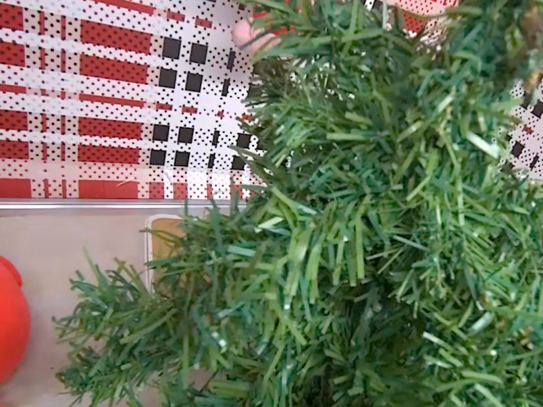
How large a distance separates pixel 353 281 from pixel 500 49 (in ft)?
0.267

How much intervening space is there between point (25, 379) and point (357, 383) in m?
0.327

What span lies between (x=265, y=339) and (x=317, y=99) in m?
0.081

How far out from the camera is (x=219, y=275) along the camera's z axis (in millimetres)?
160

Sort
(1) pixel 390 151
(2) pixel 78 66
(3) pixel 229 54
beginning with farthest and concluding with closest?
1. (3) pixel 229 54
2. (2) pixel 78 66
3. (1) pixel 390 151

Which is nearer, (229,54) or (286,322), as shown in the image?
(286,322)

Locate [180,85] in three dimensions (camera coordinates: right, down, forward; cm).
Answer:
(-10.1, -13.0, 60.5)

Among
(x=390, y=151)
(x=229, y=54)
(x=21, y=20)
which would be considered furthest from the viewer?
(x=229, y=54)

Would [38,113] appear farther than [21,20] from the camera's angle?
Yes

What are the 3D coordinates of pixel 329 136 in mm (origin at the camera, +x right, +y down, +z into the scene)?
(21, -21, 159)

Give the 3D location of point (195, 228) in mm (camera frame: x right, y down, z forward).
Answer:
(-26, 9, 174)

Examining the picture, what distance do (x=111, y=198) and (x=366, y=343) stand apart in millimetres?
558

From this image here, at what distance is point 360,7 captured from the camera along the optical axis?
0.566 ft

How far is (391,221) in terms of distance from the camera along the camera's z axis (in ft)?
0.483

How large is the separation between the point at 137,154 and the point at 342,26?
505 millimetres

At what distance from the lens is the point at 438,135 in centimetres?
14.6

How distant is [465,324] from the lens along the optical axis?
5.42 inches

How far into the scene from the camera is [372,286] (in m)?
0.154

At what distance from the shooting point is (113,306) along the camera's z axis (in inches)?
7.61

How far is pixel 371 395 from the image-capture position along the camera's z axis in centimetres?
14.2

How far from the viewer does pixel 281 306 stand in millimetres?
147

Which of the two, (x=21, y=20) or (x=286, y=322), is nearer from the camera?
(x=286, y=322)

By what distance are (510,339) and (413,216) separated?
5.0 cm
